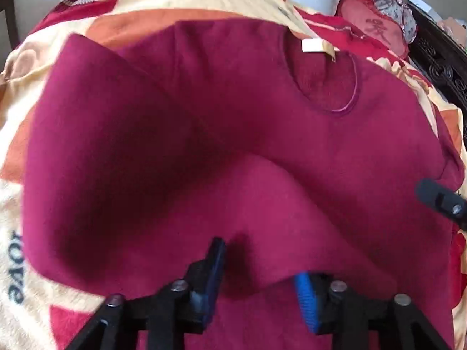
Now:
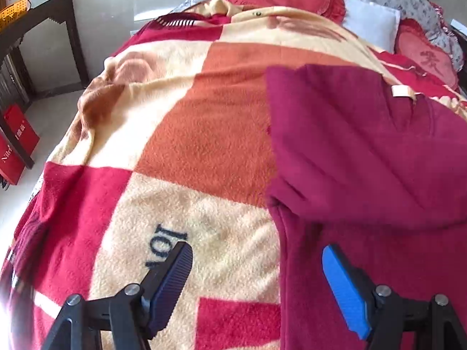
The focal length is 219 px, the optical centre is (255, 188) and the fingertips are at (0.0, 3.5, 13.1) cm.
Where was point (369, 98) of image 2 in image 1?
[262, 55]
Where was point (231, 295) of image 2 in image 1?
[72, 305]
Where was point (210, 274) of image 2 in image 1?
[54, 280]
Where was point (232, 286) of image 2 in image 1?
[73, 295]
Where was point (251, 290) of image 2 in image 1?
[89, 300]
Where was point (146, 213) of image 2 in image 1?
[5, 220]
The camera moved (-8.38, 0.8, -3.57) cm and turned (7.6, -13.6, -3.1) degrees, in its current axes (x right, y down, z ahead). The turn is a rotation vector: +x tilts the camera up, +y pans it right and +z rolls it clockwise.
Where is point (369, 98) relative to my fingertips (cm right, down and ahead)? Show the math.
Match in image 1: (262, 55)
Lens distortion: too large to triangulate
Depth ≈ 23.0 cm
Right of the camera ≈ 14.1 cm
Down from the camera ≈ -11.1 cm
From the fingertips = (right, down, depth) - fingertips = (14.1, -11.1, 23.0) - (0.0, 3.5, 13.1) = (14.1, -14.6, 9.9) cm
Is that point where the fingertips would close? no
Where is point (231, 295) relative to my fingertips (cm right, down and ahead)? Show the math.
Match in image 1: (72, 305)
Lens distortion: too large to triangulate
Depth ≈ 14.1 cm
Right of the camera ≈ -1.7 cm
Down from the camera ≈ 7.6 cm
From the fingertips = (right, down, depth) - fingertips = (-1.7, 7.6, 14.1) - (0.0, 3.5, 13.1) = (-1.7, 4.1, 1.0) cm
Is that point where the fingertips would close? no
